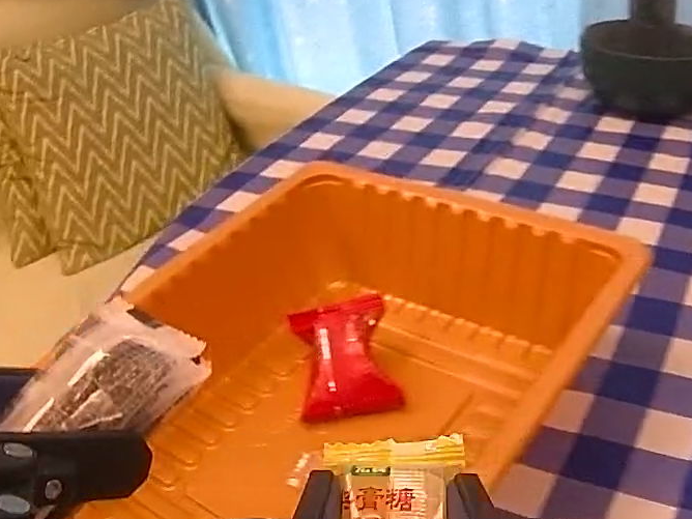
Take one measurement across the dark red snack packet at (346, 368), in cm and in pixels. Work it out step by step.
True size ≈ 5.9 cm
Endpoints: (337, 302), (354, 415)
Size in pixels = √((354 − 337)² + (415 − 302)²) = 114 px
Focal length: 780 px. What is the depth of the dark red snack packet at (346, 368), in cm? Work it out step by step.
Distance from the camera = focal length × true size ÷ size in pixels = 780 × 5.9 ÷ 114 = 40.4 cm
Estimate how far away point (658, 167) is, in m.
0.545
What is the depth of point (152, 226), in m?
1.212
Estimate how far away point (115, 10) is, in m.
1.226
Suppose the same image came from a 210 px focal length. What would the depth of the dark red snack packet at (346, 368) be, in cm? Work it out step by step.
Distance from the camera = focal length × true size ÷ size in pixels = 210 × 5.9 ÷ 114 = 10.9 cm
